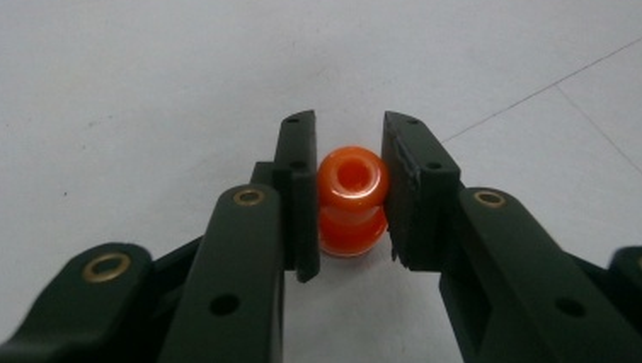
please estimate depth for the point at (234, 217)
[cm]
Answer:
about 7.1 centimetres
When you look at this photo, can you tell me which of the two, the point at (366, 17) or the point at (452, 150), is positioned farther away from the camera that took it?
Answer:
the point at (366, 17)
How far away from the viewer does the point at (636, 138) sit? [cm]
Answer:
about 13.3 centimetres
